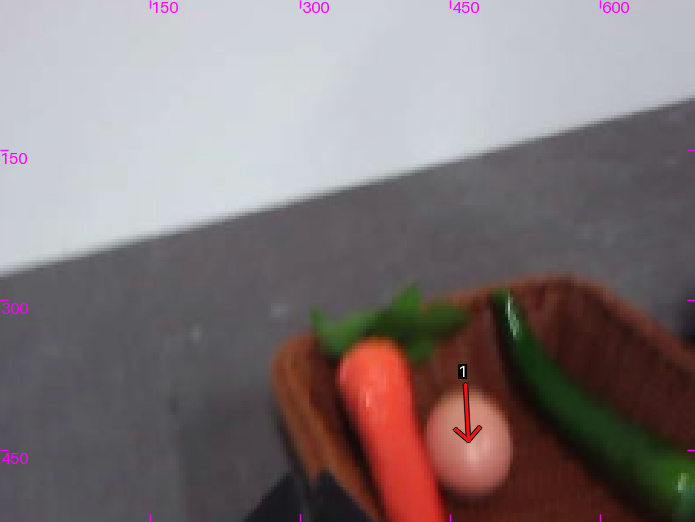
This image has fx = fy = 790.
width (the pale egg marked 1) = 0.042 meters.
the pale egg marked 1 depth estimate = 0.380 meters.
